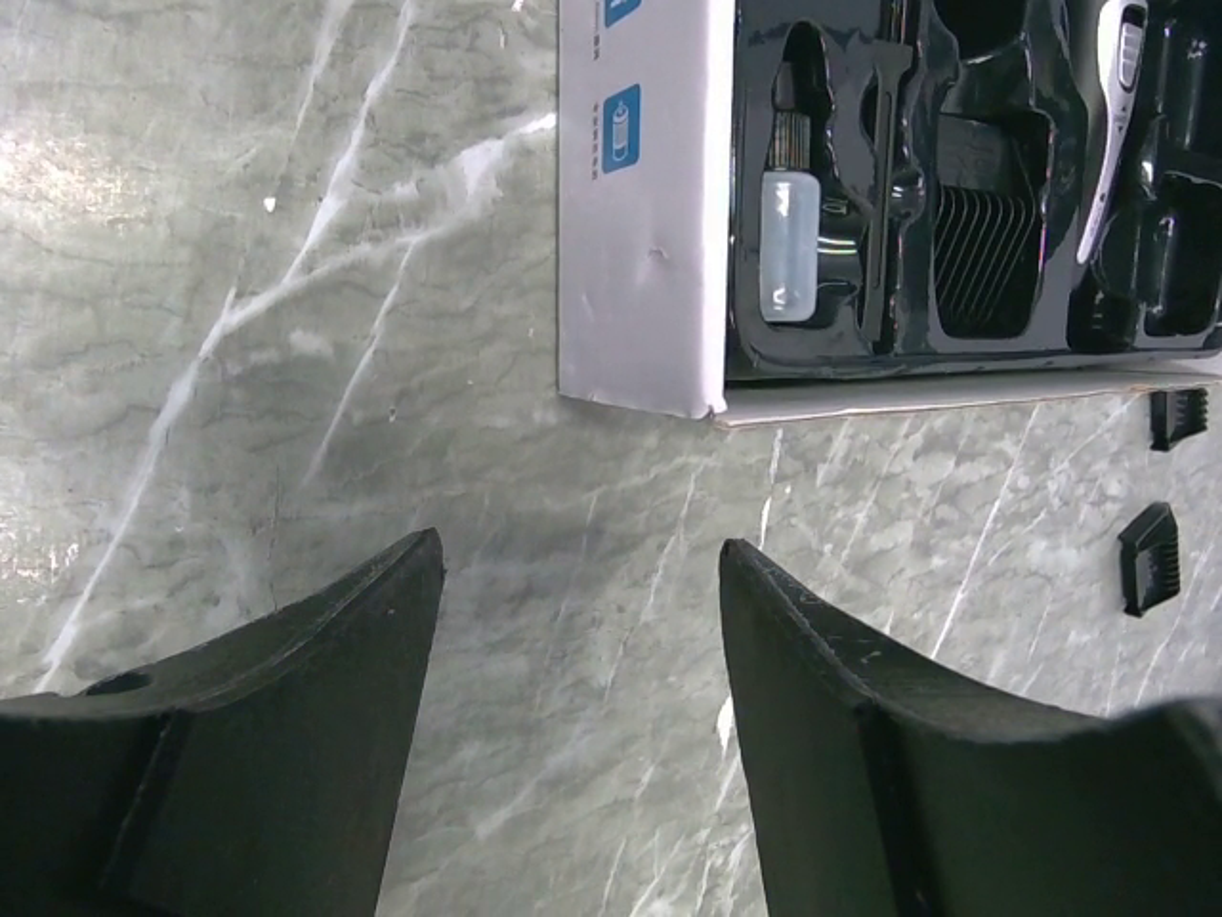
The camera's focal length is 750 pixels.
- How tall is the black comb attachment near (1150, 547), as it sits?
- Its top is 1.5 cm up.
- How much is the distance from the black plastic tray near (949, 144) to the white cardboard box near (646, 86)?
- Roughly 9.9 cm.
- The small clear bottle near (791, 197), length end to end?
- That's around 4.4 cm.
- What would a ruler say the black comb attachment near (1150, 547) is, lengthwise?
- close to 5.2 cm
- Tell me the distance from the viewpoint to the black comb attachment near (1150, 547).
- 38.3 cm.
